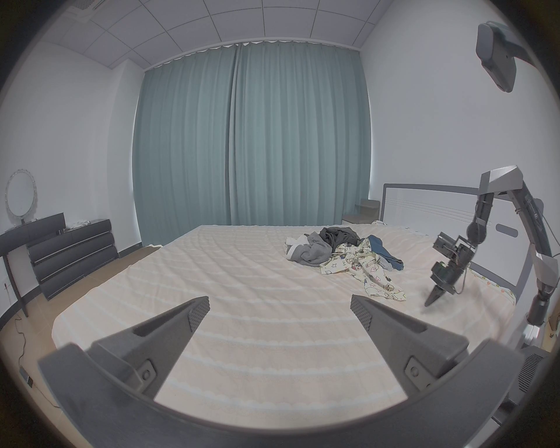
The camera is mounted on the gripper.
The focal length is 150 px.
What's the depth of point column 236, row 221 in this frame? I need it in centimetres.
I'd say 175 centimetres.

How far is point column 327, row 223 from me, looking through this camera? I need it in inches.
71 inches or so.

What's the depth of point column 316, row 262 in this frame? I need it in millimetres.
Maybe 690 millimetres.

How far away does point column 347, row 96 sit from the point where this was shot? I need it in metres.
Roughly 1.44 metres from the viewpoint.

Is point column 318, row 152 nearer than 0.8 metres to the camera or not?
no

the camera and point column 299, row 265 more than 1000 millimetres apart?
no

